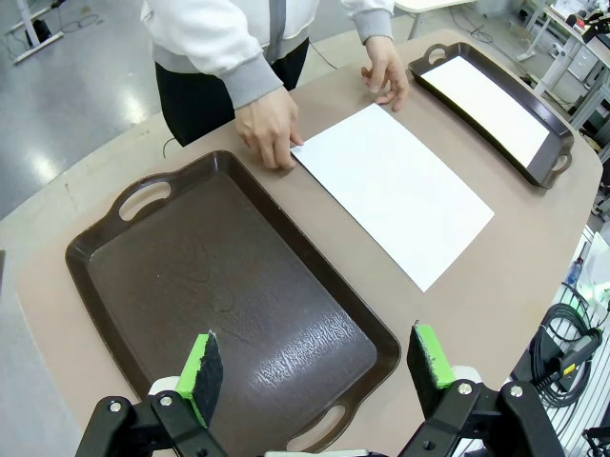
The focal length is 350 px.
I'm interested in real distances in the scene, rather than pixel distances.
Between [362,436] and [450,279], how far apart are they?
0.827 feet

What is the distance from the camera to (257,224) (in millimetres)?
467

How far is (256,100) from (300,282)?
252 millimetres

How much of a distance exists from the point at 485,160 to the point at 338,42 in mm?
1995

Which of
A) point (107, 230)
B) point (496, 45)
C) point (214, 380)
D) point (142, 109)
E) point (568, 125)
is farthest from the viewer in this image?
point (496, 45)

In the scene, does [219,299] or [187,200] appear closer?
[219,299]

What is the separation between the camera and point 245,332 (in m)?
0.401

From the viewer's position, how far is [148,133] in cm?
165.8

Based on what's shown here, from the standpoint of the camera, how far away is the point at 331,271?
42.6 centimetres

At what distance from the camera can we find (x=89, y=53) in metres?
1.949

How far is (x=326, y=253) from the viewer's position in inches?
18.26

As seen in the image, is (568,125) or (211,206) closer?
(211,206)

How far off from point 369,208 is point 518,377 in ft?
1.518

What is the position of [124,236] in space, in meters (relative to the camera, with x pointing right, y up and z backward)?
(-0.251, -0.008, -0.435)

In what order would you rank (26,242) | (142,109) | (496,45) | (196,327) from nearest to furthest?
(196,327), (26,242), (142,109), (496,45)

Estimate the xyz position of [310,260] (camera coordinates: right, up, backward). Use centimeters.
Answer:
(0.8, -3.8, -44.1)

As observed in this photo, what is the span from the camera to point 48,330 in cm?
36.6

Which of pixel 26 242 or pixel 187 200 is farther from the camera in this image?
pixel 26 242

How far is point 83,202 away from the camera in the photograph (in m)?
1.448

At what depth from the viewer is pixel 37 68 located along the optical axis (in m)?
1.861

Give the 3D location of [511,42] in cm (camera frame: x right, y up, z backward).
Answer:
(215.9, 197.1, -273.3)

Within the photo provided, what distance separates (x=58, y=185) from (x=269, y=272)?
1639mm

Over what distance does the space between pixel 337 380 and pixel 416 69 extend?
62.3cm
